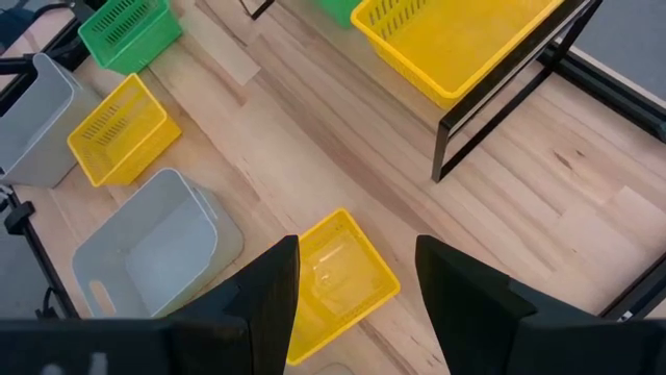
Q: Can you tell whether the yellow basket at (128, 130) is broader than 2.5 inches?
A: yes
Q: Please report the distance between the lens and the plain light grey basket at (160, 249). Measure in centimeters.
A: approximately 50.5 centimeters
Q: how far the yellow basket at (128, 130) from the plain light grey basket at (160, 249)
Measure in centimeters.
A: approximately 21.8 centimeters
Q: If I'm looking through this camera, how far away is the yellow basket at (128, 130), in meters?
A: approximately 0.567 meters
